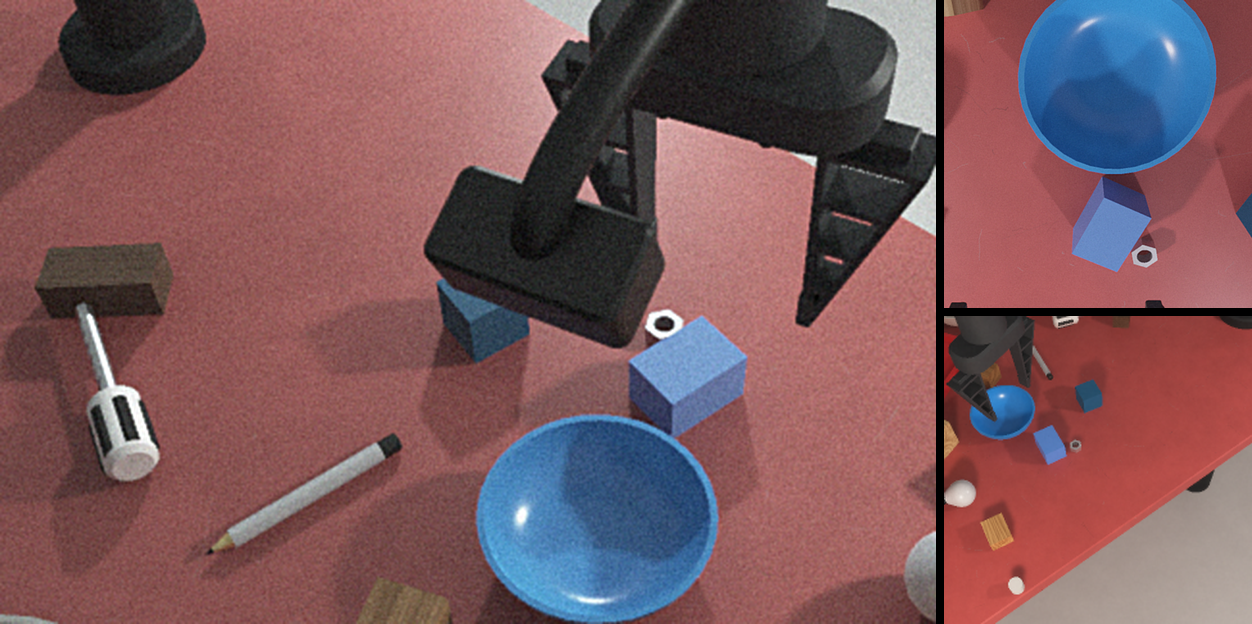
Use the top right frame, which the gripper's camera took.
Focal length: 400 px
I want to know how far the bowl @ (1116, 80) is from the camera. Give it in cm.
Its depth is about 22.7 cm.
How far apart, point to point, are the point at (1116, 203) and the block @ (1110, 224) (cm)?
Looks like 1.5 cm.
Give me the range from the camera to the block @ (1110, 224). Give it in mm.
Its depth is about 235 mm.
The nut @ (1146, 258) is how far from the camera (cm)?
Around 27.4 cm.
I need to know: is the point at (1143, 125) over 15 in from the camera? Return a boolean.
False
